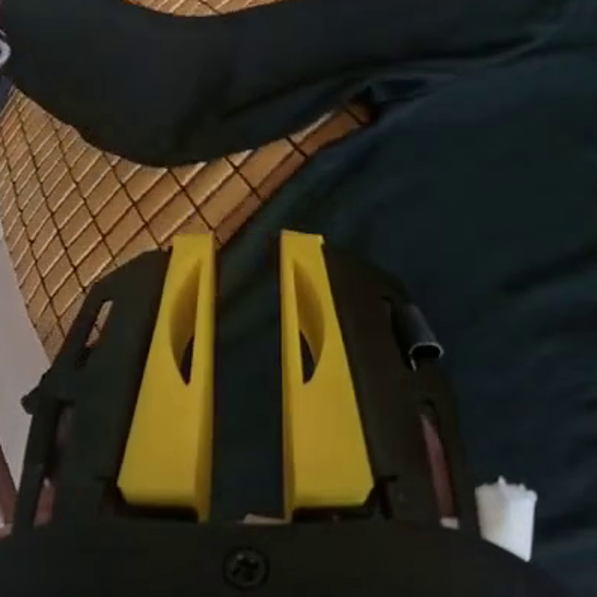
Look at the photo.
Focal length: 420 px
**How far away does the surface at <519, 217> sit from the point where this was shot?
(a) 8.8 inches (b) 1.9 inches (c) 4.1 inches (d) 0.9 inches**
(a)

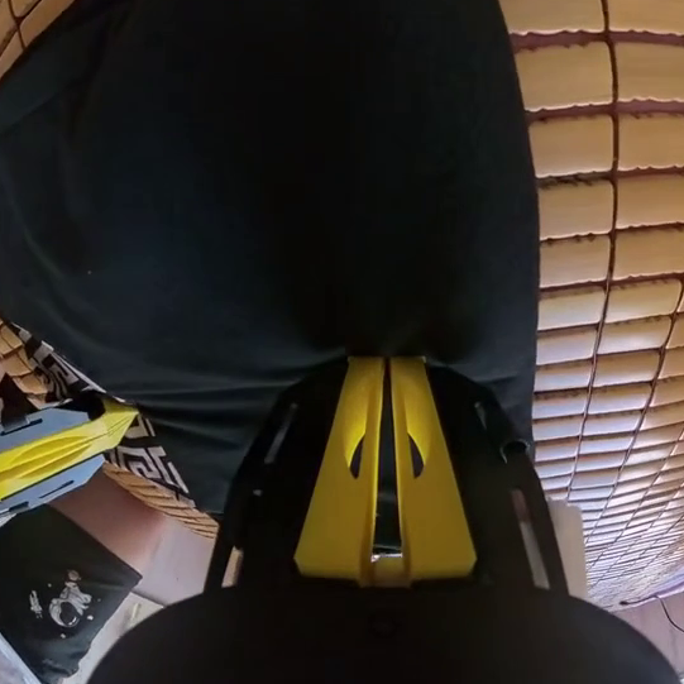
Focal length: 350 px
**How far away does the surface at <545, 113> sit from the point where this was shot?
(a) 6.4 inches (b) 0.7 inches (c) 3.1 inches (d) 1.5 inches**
(c)

